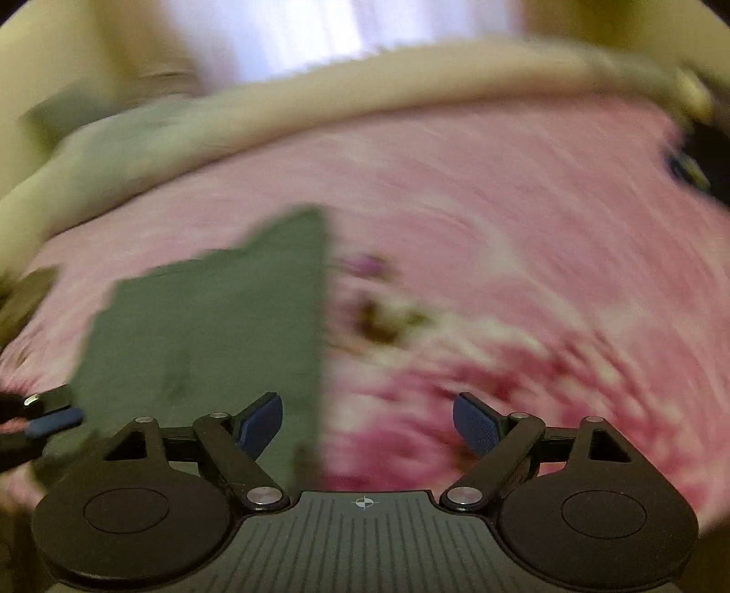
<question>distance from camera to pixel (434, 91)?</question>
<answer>roughly 54.6 centimetres</answer>
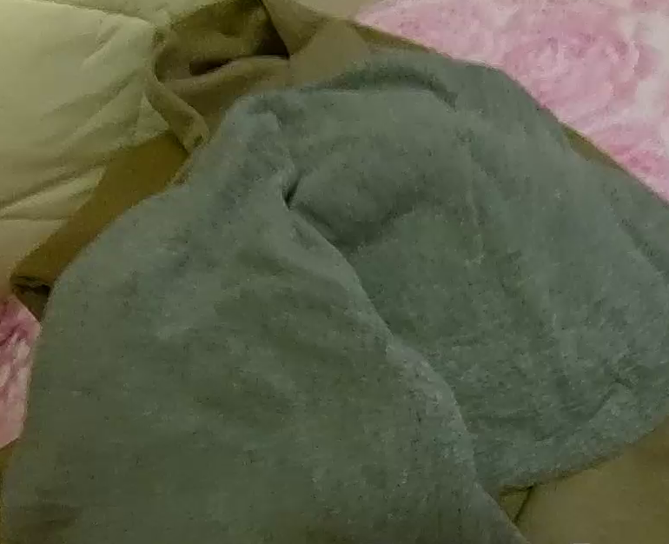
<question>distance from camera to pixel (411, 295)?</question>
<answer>roughly 24.6 centimetres</answer>
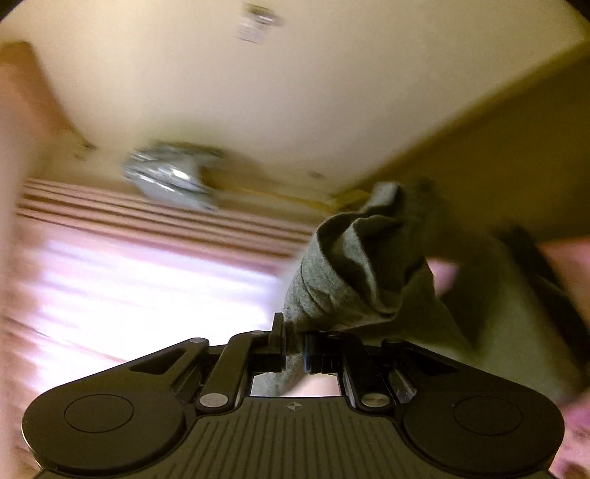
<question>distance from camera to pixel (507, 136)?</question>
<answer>roughly 76.3 centimetres</answer>
